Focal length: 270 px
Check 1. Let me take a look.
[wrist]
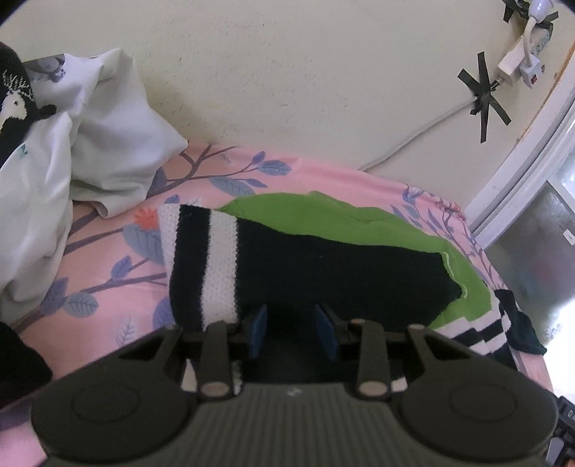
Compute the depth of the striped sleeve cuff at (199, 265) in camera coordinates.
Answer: 15.4 centimeters.
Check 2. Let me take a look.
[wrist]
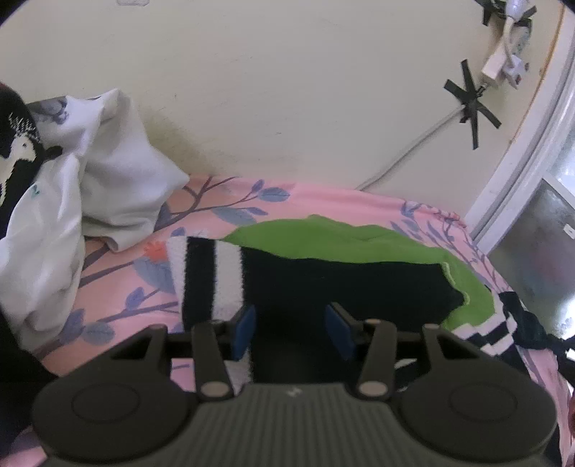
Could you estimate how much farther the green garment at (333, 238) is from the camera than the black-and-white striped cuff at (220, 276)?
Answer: 11.2 centimeters.
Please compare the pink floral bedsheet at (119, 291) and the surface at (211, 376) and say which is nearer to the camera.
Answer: The surface at (211, 376).
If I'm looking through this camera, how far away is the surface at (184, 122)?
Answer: 24.4 centimeters.
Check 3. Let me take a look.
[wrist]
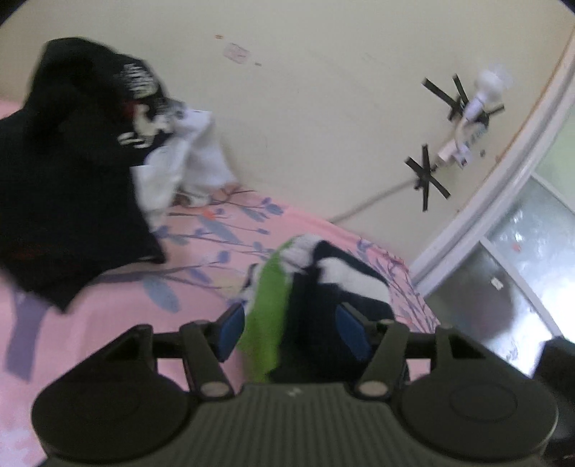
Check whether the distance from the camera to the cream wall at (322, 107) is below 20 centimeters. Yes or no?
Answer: No.
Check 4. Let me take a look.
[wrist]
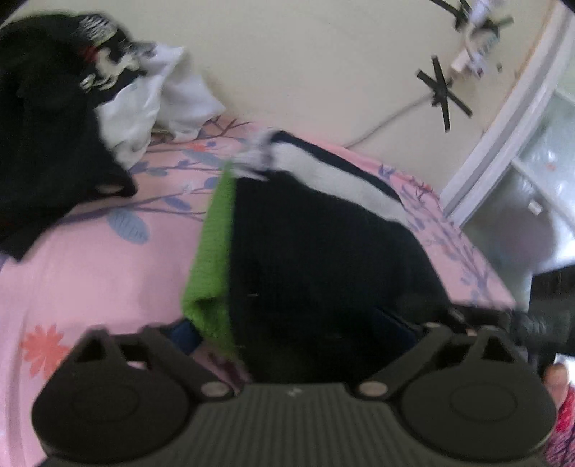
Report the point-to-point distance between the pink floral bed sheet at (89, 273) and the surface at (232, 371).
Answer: 10.5 centimeters.
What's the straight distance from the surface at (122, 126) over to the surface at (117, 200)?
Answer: 7.6 centimeters.
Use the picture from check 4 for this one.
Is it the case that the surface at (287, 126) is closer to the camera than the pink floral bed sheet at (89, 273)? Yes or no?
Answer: No.
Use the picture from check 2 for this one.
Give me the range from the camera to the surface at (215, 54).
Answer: 20.3 centimeters.
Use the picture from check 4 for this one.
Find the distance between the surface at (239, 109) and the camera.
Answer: 38.9 centimeters.
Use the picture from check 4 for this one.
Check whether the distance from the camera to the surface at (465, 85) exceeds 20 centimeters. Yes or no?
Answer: Yes.
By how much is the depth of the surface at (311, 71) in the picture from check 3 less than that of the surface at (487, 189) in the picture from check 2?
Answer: 16.8 centimeters.
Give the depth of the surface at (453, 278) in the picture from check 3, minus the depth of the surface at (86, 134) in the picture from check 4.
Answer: 55.5 centimeters.
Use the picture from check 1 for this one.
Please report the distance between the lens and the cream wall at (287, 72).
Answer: 23.9 centimeters.
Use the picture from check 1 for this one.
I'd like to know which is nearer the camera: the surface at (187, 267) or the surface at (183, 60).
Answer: The surface at (187, 267).
